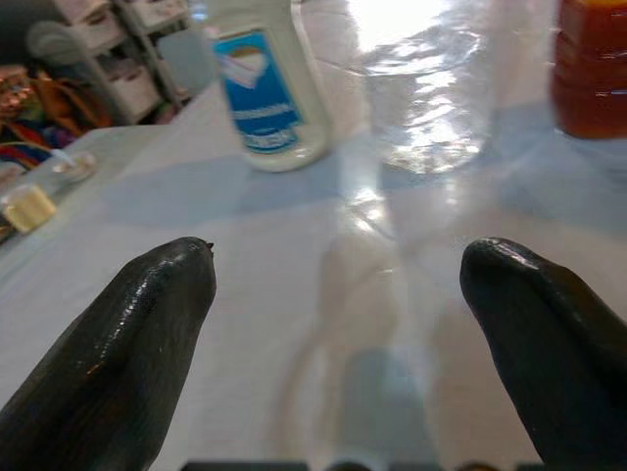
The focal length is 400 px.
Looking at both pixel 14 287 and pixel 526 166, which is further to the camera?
pixel 14 287

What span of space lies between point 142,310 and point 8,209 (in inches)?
41.07

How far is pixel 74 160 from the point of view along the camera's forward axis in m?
1.059

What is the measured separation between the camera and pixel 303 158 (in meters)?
0.240

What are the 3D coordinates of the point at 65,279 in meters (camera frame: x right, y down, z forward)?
(-0.151, 0.026, 0.239)

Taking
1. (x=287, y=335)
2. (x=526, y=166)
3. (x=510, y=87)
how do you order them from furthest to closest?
1. (x=510, y=87)
2. (x=526, y=166)
3. (x=287, y=335)

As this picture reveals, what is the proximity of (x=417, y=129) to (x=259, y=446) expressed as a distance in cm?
16.3

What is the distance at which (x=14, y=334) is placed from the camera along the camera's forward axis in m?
0.214

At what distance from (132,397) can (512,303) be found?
7.2 centimetres

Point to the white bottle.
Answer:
(269,88)

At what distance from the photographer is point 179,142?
34.1 cm

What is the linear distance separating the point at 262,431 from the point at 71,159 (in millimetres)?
1157

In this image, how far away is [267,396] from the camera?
0.473 feet

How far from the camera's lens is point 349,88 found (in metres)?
0.318

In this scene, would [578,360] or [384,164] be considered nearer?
[578,360]

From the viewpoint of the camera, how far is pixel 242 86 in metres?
0.210

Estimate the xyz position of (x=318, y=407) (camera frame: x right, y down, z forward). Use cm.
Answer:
(0.1, 5.9, 13.6)

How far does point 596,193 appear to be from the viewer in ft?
0.563
